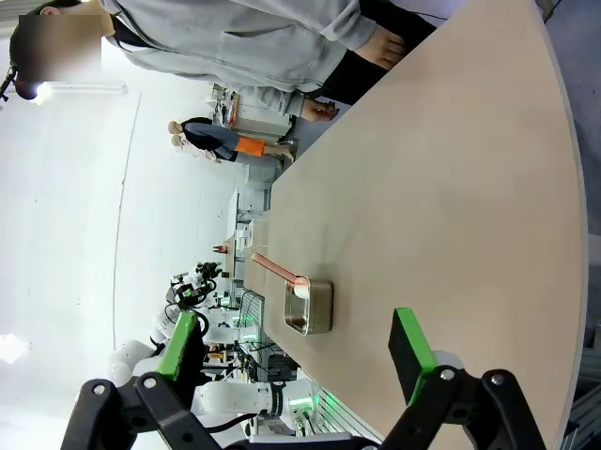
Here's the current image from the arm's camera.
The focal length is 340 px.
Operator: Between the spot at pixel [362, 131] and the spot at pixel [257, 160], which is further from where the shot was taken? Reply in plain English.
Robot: Farther: the spot at pixel [257, 160]
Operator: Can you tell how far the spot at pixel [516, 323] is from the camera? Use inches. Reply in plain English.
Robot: It's about 10.7 inches away.
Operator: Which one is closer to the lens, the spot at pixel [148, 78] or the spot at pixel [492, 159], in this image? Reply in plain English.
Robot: That's the spot at pixel [492, 159].
